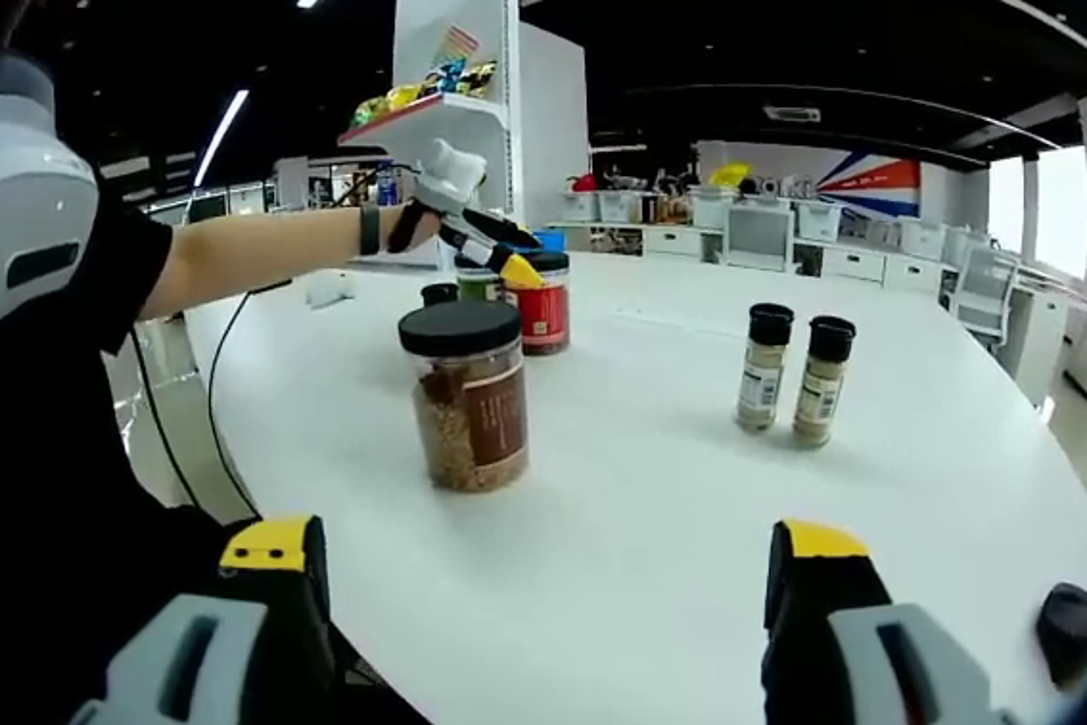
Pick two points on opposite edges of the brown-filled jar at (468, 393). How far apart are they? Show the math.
True span: about 7.6 cm
Opposite edges: (415, 404), (524, 383)
Span in the image = sqrt((524 - 415)^2 + (404 - 383)^2) = 111 px
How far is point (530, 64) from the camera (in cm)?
282.9
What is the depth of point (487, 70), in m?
1.203
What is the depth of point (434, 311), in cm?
28.6
